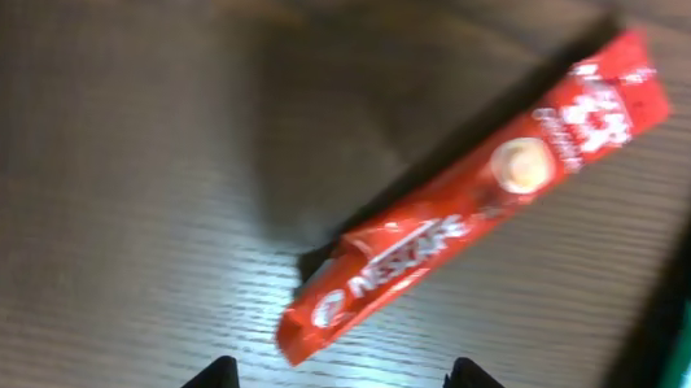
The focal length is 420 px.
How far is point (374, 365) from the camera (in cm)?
16.7
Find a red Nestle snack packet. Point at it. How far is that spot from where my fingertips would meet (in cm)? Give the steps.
Where the fingertips would meet: at (334, 381), depth ≈ 9.5 cm
Red Nestle snack packet: at (466, 210), depth ≈ 13.8 cm
Ahead = object depth − fingertip depth = 13.8 − 9.5 = 4.3 cm
Right of the fingertips ≈ 4.3 cm
Down from the fingertips ≈ -4.1 cm
Distance = √(ahead² + right² + down²) = √(4.3² + 4.3² + (-4.1)²) = 7.3 cm
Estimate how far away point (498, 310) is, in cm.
16.2
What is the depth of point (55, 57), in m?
0.141
